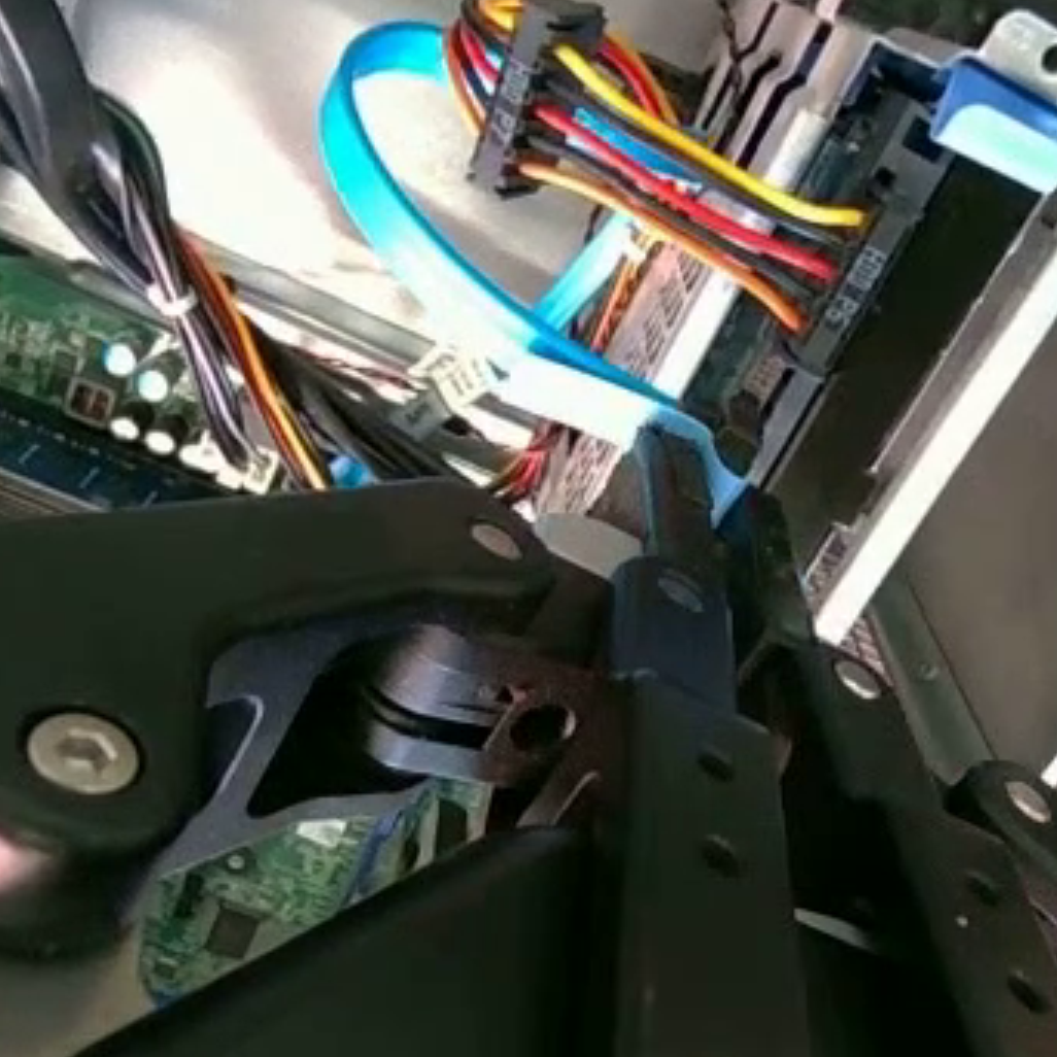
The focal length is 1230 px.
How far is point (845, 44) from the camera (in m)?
0.169
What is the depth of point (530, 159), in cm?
15.7
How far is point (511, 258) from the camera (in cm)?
31.4
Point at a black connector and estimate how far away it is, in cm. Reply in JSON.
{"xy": [551, 16], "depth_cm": 14.9}
